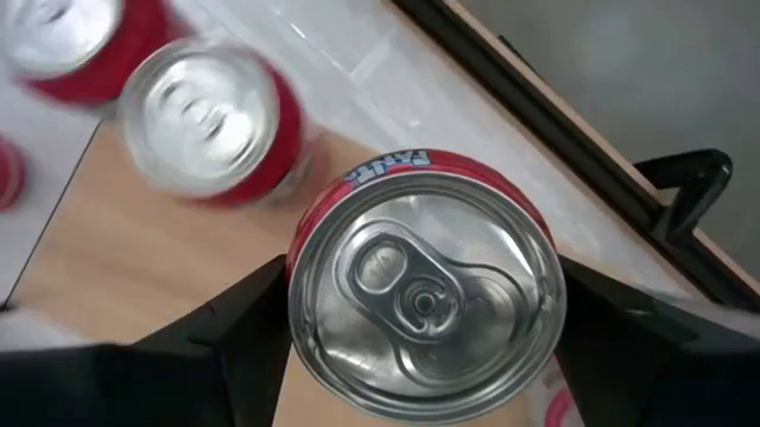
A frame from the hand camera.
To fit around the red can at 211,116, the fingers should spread 62 mm.
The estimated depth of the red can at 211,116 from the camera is 137 mm.
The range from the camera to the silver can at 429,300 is 80 mm.
